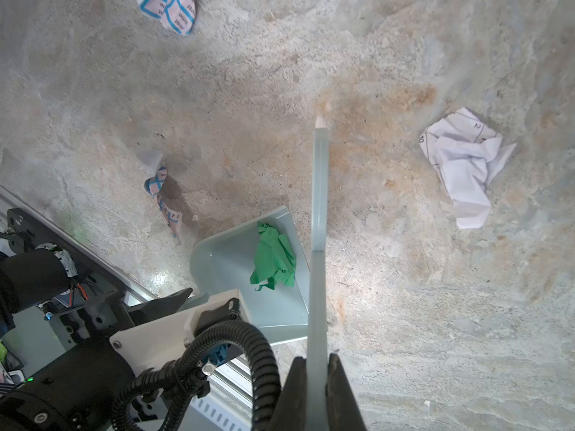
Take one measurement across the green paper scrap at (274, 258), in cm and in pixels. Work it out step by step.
True span ≈ 5.3 cm
Edge pixels: (270, 288), (279, 233)
Span in the image = √((279 − 270)² + (288 − 233)²) = 56 px
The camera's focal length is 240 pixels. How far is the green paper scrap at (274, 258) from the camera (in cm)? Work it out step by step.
Depth = focal length × true span / span in the image = 240 × 5.3 / 56 = 22.7 cm
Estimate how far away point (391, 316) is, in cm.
23.3
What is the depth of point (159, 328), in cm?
17.7
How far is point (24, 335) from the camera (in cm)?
44.3
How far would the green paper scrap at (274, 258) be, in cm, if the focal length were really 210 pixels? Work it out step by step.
Depth = focal length × true span / span in the image = 210 × 5.3 / 56 = 19.9 cm
